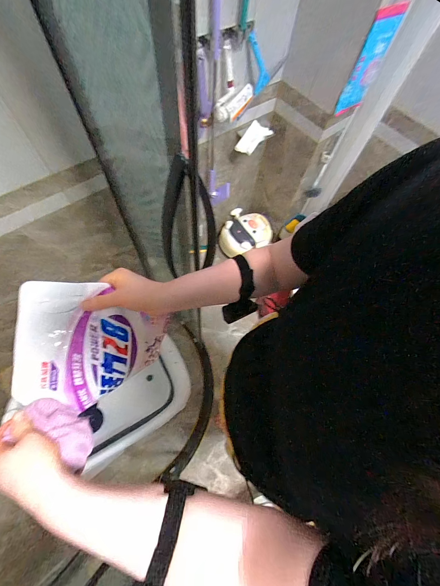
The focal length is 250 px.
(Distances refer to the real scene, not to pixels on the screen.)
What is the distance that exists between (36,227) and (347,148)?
4.567 ft

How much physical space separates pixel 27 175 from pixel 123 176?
0.297 metres

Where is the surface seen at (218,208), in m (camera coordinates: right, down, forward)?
(-0.012, -0.552, 1.601)

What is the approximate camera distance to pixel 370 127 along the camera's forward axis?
3.698 feet

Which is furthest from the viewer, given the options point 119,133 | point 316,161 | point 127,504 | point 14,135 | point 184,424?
point 184,424

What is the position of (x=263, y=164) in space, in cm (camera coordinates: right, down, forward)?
(23.8, -70.2, 133.9)

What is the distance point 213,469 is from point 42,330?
49.84 inches

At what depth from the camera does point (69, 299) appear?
356mm

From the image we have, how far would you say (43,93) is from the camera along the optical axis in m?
0.612

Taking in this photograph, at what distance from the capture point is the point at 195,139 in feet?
3.292

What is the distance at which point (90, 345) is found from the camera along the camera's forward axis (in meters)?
0.376

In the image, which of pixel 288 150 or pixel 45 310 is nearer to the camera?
pixel 45 310

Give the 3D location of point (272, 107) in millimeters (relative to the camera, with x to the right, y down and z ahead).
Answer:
(230, -814, 1078)

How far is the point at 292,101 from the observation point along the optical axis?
109.9 cm

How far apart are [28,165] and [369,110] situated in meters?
1.291

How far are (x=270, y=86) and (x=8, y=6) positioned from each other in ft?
2.774

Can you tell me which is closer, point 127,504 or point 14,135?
point 127,504

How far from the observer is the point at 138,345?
1.470 ft

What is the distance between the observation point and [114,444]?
3.716 ft

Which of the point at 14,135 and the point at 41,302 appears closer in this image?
the point at 41,302

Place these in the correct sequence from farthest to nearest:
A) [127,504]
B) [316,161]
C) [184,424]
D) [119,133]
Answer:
[184,424], [316,161], [119,133], [127,504]

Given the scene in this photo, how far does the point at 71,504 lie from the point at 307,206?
161.4 cm

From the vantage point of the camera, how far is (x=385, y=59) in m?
0.839
